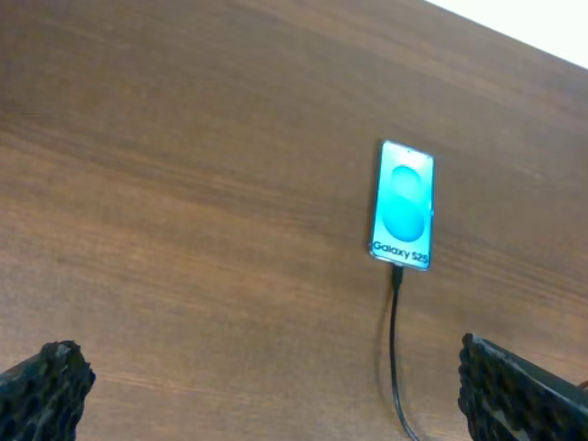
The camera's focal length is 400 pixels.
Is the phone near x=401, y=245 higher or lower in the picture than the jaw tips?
Higher.
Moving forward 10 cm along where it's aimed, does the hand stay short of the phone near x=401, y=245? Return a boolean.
true
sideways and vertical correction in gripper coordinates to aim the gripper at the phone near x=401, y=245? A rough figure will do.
13 cm right / 14 cm down.
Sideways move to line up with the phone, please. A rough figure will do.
13 cm right.
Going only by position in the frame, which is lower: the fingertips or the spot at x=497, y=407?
The spot at x=497, y=407.
